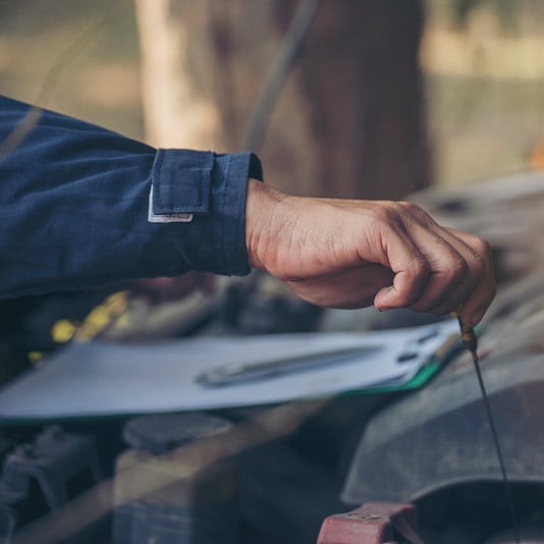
| shallower of the pen and the surface at (144, 240) | The surface at (144, 240). |
| proximity winner the surface at (31, 197) vs the surface at (259, 467) | The surface at (31, 197). |
| d(the pen at (279, 367), the surface at (31, 197)) | 9.8 inches. |
| estimated 3D distance, the surface at (247, 432) to the surface at (144, 240) | 6.6 inches. |
